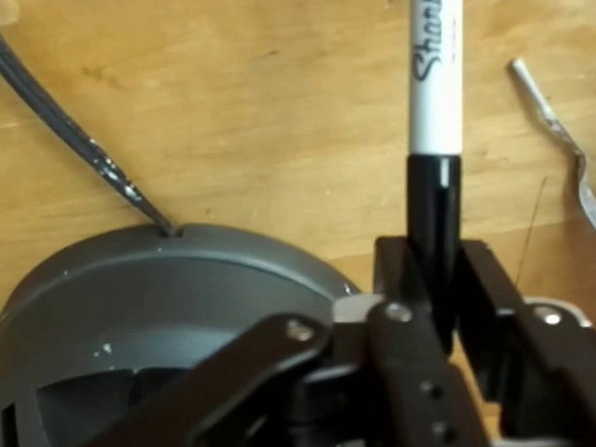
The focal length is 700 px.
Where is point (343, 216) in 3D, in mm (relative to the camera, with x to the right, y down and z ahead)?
(17, -3, 257)

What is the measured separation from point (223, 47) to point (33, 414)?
5.17 inches

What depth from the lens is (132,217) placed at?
0.846 ft

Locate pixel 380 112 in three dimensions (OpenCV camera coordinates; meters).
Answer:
(0.027, -0.037, 0.230)

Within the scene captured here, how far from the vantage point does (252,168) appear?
24.4 centimetres

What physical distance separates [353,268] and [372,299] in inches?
5.04

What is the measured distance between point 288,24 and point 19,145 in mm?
101

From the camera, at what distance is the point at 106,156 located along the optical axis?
23.2 cm

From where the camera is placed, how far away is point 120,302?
0.235m

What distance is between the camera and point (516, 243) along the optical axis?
26.6 centimetres

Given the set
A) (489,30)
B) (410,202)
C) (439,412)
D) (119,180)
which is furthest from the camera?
(119,180)

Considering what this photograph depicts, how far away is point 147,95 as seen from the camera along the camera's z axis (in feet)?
0.742

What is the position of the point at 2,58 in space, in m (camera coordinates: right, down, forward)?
(-0.087, -0.048, 0.206)

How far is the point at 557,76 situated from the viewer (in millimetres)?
222

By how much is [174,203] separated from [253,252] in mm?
34

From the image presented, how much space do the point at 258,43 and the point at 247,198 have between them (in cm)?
6.0

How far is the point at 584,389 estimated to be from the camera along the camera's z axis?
0.098 m

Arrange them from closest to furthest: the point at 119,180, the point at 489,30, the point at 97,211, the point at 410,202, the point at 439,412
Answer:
the point at 439,412 → the point at 410,202 → the point at 489,30 → the point at 119,180 → the point at 97,211

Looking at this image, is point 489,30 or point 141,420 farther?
point 489,30

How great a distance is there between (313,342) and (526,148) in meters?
0.151

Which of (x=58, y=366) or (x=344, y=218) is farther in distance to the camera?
(x=344, y=218)

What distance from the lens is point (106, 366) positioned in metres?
0.221
